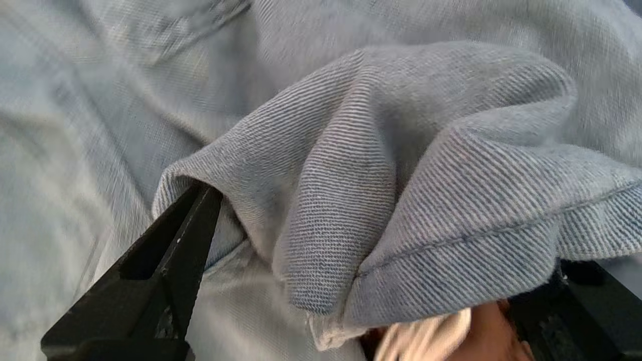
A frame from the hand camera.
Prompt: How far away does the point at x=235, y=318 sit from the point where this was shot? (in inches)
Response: 6.5 inches

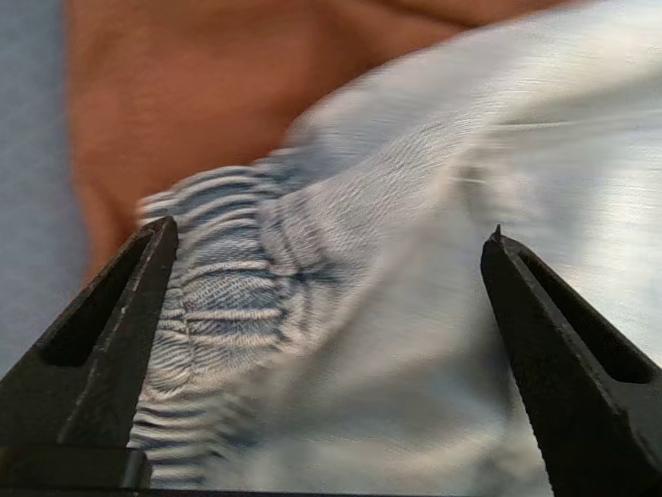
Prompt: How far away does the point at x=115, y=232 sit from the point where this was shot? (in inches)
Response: 5.3 inches

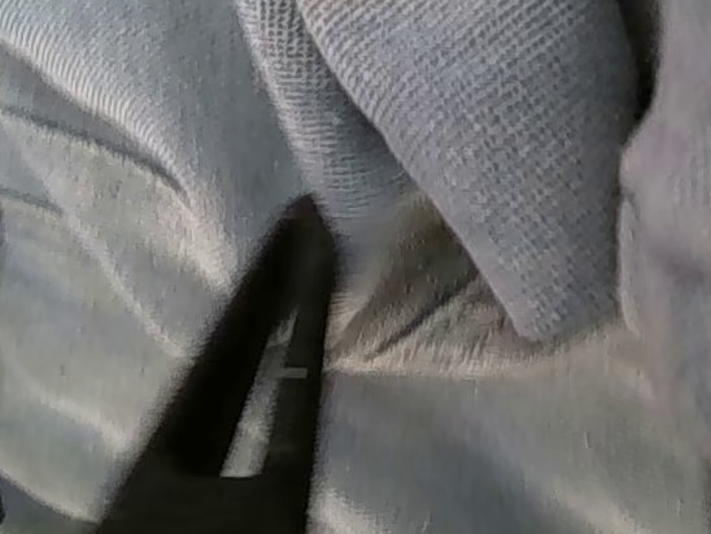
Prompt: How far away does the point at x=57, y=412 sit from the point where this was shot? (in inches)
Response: 10.7 inches

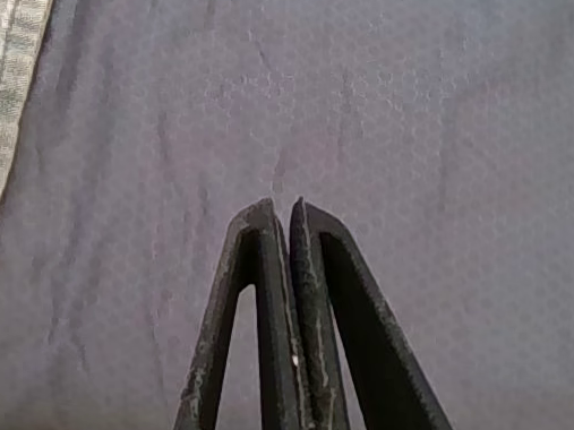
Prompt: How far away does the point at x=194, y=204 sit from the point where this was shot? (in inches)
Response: 13.8 inches

